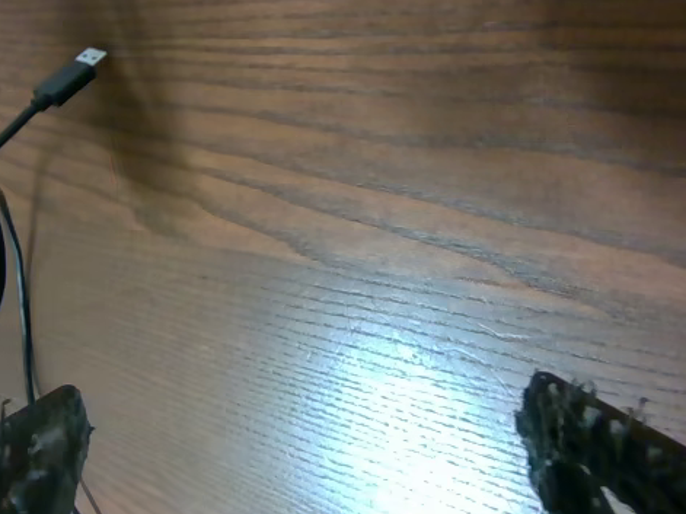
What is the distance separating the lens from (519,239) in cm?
17.0

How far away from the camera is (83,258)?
254mm

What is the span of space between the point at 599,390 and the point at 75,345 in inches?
10.51

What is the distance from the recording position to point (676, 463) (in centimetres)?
6.9

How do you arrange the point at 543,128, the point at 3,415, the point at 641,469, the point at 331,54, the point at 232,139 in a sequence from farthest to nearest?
the point at 3,415 → the point at 232,139 → the point at 331,54 → the point at 543,128 → the point at 641,469

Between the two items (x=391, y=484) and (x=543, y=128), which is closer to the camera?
(x=543, y=128)

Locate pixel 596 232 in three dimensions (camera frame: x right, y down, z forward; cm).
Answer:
(8.1, -0.8, 16.2)

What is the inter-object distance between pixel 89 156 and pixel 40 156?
0.042 meters

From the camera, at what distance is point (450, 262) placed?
0.591 feet

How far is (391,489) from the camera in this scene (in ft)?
0.668

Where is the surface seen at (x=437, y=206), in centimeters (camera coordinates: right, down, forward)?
(3.4, -1.9, 17.9)

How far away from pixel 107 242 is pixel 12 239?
8.5 cm

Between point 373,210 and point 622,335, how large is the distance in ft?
0.307

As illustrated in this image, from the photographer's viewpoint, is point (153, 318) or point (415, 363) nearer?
point (415, 363)

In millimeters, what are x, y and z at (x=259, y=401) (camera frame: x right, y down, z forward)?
(-40, 69, 223)

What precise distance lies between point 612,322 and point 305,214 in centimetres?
11.6

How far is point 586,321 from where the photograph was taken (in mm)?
167

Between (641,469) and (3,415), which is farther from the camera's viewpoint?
(3,415)

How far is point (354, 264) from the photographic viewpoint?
7.65 inches

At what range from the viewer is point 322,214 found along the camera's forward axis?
0.643ft

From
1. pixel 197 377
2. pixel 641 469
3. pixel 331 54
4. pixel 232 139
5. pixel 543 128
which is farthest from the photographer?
pixel 197 377

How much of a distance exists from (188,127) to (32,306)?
0.168m

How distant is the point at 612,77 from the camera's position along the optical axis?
154 millimetres
